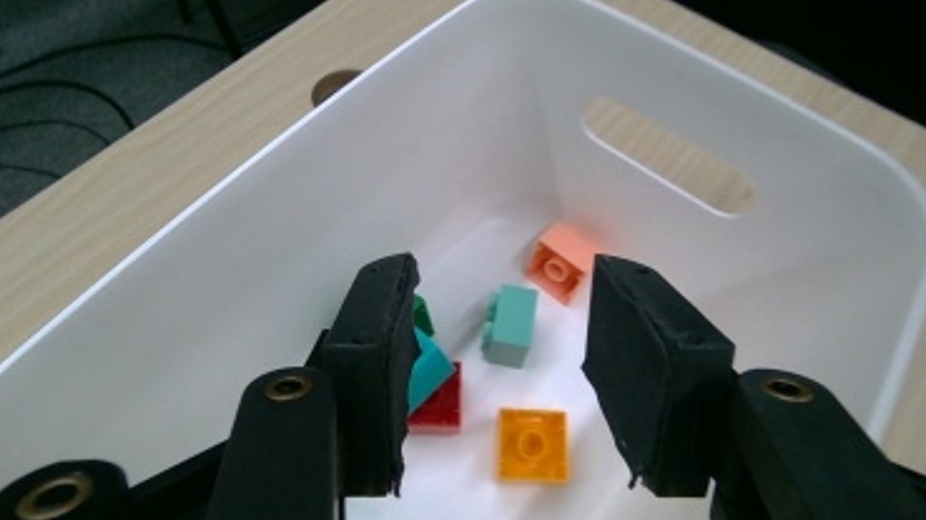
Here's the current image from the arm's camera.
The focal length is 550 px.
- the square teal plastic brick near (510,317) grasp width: 0.022 m.
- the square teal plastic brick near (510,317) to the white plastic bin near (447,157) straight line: 0.083 m.
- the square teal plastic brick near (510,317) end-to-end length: 0.038 m.
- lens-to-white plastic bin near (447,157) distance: 0.262 m.
